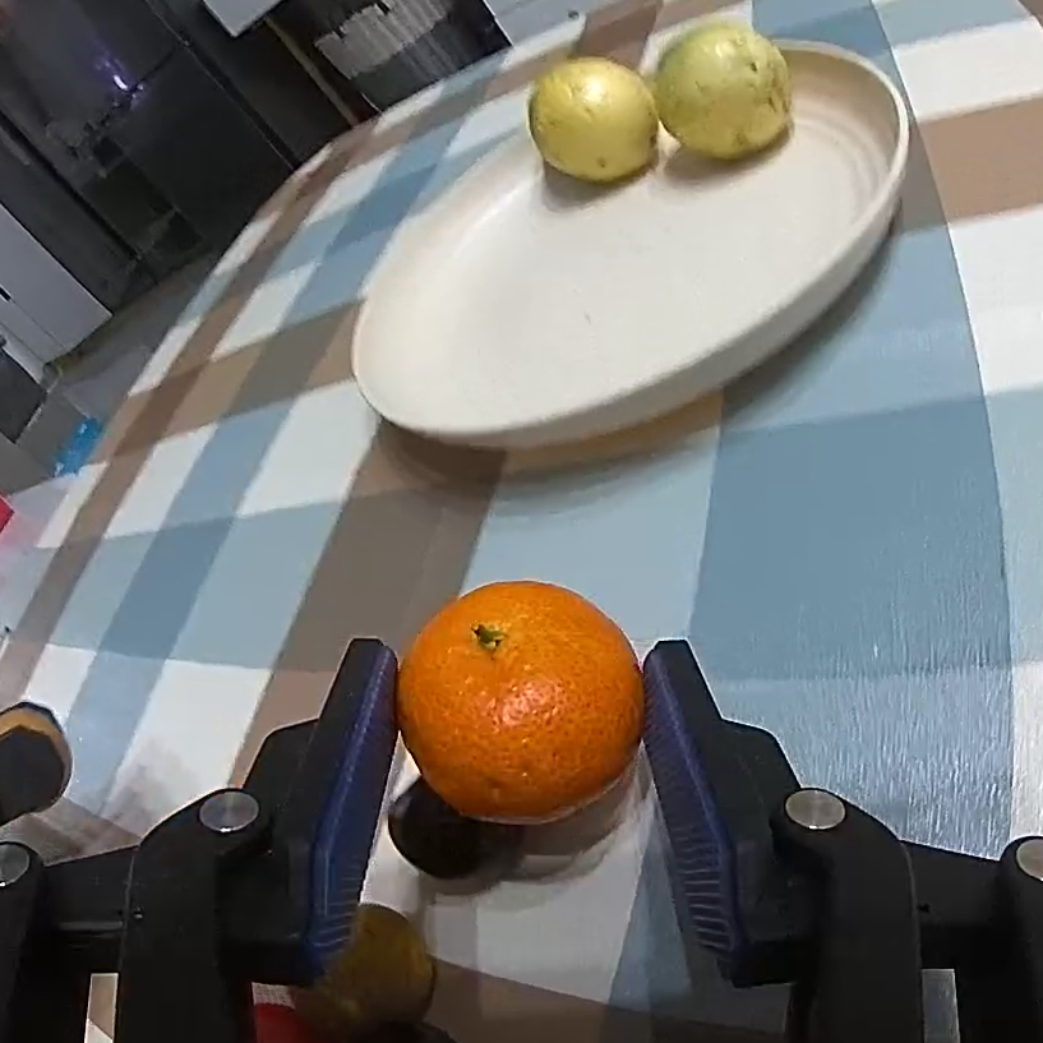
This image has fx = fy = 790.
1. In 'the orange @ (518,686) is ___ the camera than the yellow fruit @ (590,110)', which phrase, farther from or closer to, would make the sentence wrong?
Farther from
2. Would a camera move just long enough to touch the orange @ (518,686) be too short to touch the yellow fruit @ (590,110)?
Yes
